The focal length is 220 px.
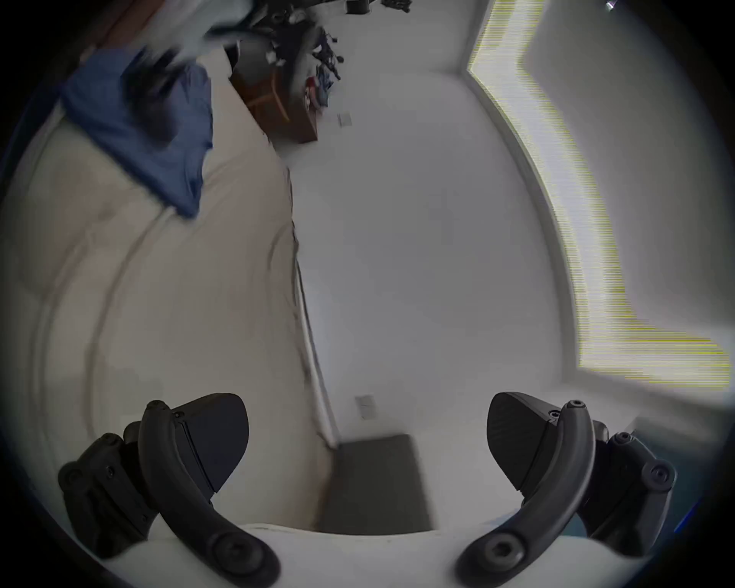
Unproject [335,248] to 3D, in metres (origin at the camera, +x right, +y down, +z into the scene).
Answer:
(-0.209, -0.299, 1.384)

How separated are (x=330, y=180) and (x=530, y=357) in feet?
6.31

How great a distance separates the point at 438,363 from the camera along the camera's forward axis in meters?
1.28

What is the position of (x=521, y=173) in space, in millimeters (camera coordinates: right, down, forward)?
(1322, -1035, 1365)

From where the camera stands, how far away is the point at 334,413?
130.2 cm

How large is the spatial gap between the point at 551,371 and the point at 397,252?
147.6cm

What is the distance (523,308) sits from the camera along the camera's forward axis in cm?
127.1

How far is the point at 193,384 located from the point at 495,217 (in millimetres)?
1828

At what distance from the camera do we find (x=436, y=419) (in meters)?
1.24

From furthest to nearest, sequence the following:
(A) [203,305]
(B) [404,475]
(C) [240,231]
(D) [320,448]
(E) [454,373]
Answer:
1. (E) [454,373]
2. (D) [320,448]
3. (B) [404,475]
4. (C) [240,231]
5. (A) [203,305]

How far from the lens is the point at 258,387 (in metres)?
0.67

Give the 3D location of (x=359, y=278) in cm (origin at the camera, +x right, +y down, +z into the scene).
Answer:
(-5.1, -10.4, 136.0)

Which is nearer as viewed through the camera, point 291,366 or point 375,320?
point 291,366

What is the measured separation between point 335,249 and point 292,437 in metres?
1.11

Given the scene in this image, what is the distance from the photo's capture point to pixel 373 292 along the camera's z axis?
1.35 m

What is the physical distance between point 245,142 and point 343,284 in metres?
0.96

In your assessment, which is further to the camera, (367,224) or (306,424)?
(367,224)

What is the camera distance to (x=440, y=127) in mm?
1429

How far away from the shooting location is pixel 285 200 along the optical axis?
1107mm

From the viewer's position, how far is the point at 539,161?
1229mm

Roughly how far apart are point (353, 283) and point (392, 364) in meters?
0.56

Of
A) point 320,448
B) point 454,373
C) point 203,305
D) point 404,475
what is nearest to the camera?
point 203,305

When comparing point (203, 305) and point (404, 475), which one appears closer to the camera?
point (203, 305)
